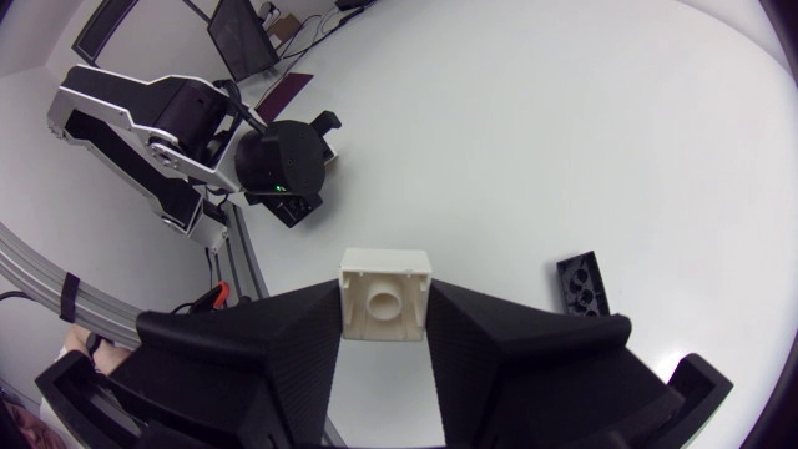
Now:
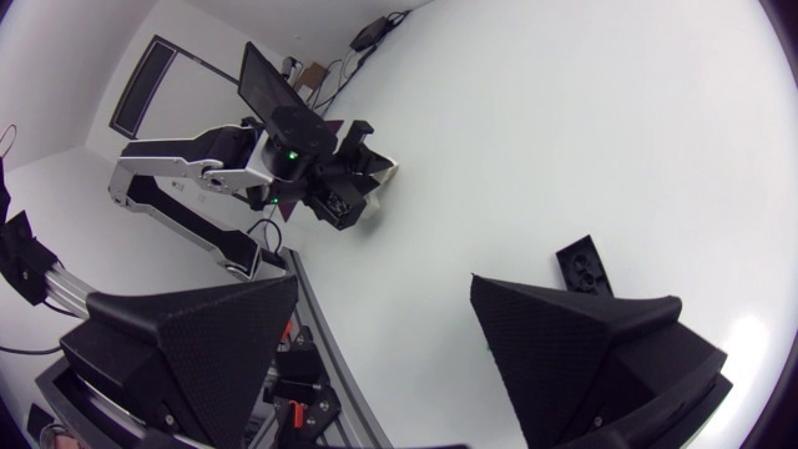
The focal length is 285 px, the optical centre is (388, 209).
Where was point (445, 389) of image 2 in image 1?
[412, 391]
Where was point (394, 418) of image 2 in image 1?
[348, 415]
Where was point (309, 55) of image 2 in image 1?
[286, 6]
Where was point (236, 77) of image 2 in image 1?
[208, 15]
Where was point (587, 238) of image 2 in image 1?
[591, 254]
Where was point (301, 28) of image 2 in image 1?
out of view
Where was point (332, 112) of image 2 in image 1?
[300, 66]
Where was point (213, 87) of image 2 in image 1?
[183, 20]
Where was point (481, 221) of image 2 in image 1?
[469, 212]
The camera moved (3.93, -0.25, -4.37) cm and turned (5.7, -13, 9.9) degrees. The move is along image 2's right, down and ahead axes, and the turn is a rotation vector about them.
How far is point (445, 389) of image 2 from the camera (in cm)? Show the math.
In image 1: (412, 391)
Lens distortion: too large to triangulate
Depth by eye ~ 22.1 cm
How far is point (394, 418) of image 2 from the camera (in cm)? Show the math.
In image 1: (348, 415)
Lens distortion: too large to triangulate
Depth by eye ~ 24.2 cm
